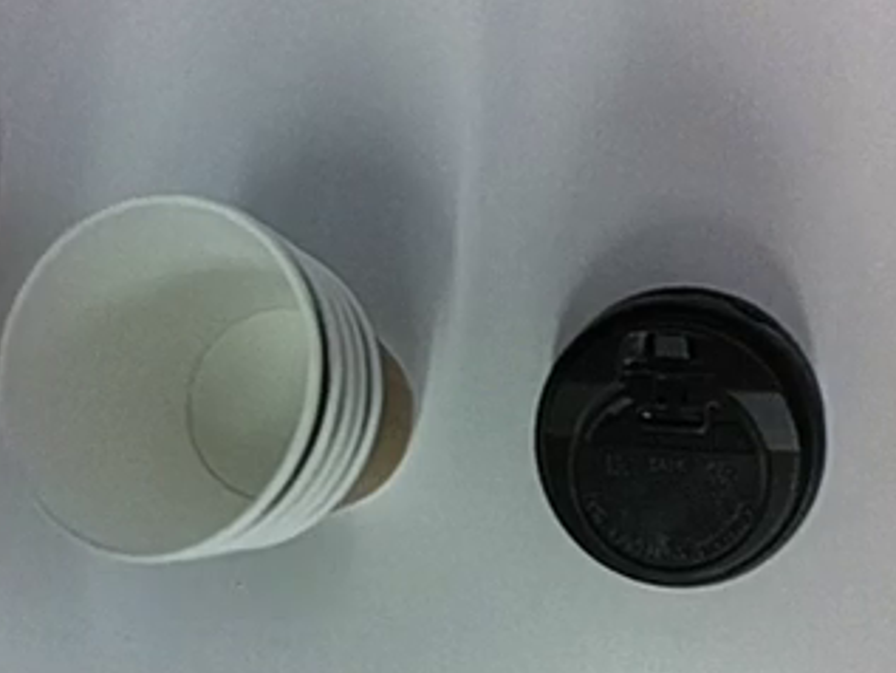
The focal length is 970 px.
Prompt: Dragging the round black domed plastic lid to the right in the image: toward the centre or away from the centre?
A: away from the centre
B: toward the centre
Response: A

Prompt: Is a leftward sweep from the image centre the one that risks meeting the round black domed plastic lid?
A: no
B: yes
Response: A

